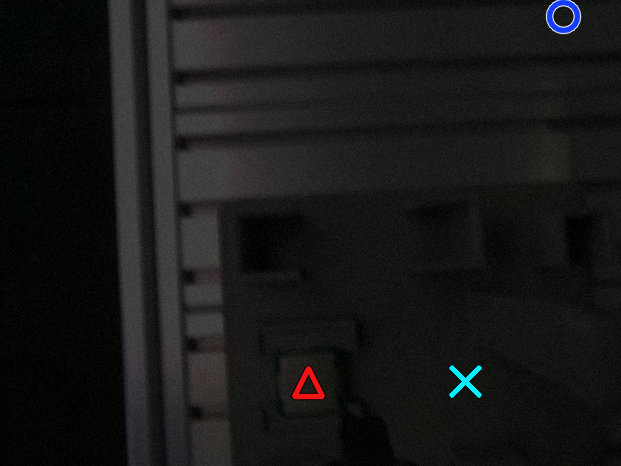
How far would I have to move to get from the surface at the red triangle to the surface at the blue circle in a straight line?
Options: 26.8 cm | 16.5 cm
26.8 cm
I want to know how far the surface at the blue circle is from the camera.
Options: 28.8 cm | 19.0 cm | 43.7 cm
28.8 cm
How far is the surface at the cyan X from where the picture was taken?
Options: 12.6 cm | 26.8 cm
26.8 cm
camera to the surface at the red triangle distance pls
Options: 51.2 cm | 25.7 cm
25.7 cm
